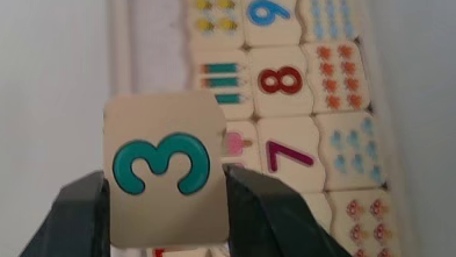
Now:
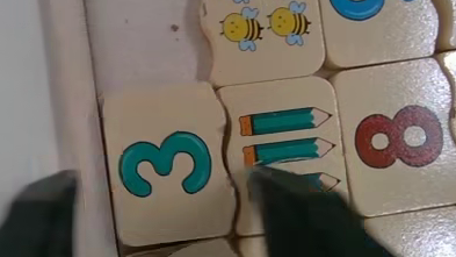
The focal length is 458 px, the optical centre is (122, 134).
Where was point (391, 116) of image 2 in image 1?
[275, 71]
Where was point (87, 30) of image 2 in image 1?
[130, 22]
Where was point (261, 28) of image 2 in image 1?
[213, 26]
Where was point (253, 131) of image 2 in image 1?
[206, 71]
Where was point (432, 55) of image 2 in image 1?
[297, 44]
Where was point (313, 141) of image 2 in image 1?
[235, 79]
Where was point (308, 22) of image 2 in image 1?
[236, 25]
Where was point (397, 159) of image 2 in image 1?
[278, 90]
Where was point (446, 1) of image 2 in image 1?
[305, 20]
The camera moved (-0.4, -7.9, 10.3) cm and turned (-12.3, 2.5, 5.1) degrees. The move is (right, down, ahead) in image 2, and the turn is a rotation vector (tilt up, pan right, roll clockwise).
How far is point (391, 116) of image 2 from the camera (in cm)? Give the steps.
In image 1: (275, 71)
Lens distortion: small
With the camera's turn undone = (275, 71) rotated by (12.3, -2.5, -5.1) degrees = (250, -46)
Shift in y = -46 − 116 = -162 px
Pixels from centre = -46 − 134 = -180 px
Depth = (focal length × move down − pixels from centre × move ahead) / shift = (458 × (-7.9) − (-180) × 10.3) / (-162) = (-3618.2 − (-1854)) / (-162) = -1764.2 / (-162) = 10.9 cm
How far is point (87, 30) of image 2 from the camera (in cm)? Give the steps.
In image 1: (130, 22)
Lens distortion: small
With the camera's turn undone = (130, 22) rotated by (12.3, -2.5, -5.1) degrees = (94, -89)
Shift in y = -89 − 30 = -119 px
Pixels from centre = -89 − 134 = -223 px
Depth = (focal length × move down − pixels from centre × move ahead) / shift = (458 × (-7.9) − (-223) × 10.3) / (-119) = (-3618.2 − (-2296.9)) / (-119) = -1321.3 / (-119) = 11.1 cm
